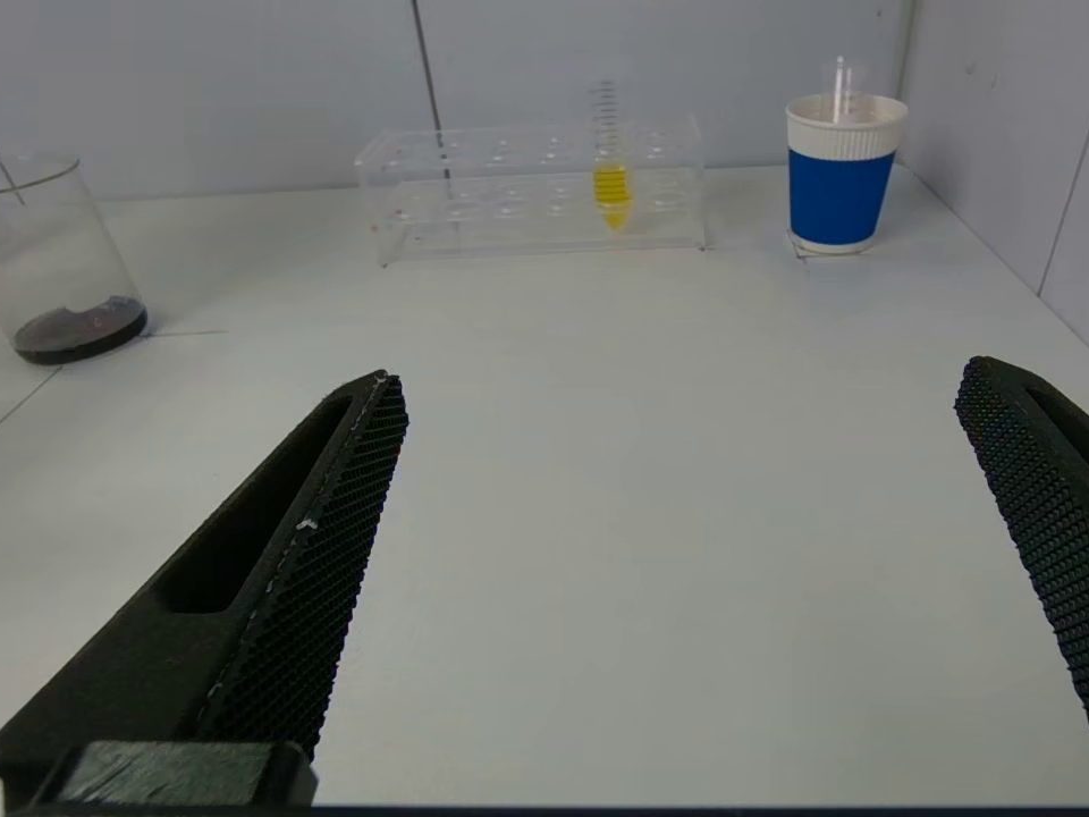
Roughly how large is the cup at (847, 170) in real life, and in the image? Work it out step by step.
Real size: about 10.0 cm
Edges: (847, 103), (847, 252)
Size in pixels = 252 - 103 = 149 px
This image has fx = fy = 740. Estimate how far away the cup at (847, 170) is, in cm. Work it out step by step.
Distance = focal length * real size / size in pixels = 740 * 10.0 / 149 = 49.7 cm
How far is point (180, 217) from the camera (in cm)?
63.4
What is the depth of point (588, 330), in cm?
44.4
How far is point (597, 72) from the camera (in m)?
0.625
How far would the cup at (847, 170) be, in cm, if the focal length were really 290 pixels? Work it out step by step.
Distance = focal length * real size / size in pixels = 290 * 10.0 / 149 = 19.5 cm
